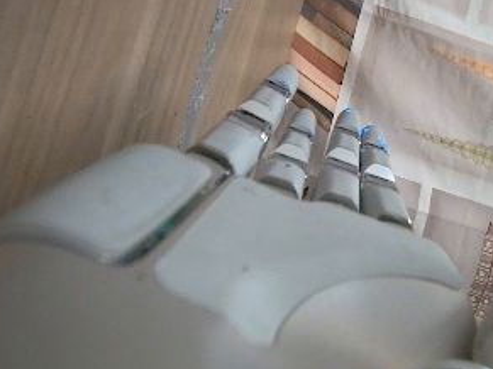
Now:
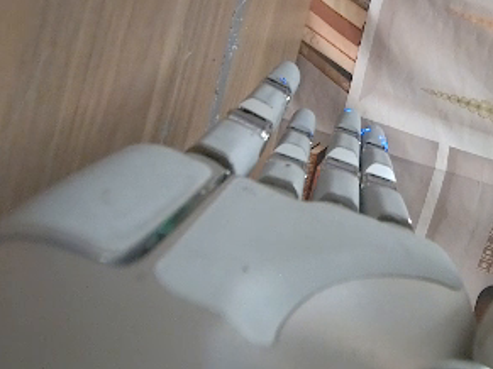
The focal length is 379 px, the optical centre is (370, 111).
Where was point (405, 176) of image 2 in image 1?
hidden
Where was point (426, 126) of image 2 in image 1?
[408, 166]
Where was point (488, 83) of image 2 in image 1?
[472, 124]
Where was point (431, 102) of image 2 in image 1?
[413, 142]
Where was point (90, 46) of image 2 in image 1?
[13, 125]
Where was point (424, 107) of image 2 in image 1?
[406, 147]
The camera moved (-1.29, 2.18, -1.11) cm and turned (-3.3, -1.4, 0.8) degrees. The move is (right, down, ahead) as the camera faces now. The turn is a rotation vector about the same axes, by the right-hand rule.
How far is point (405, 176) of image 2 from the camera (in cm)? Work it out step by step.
Same point in image 1: hidden, so can't triangulate
Estimated depth ≈ 56.0 cm
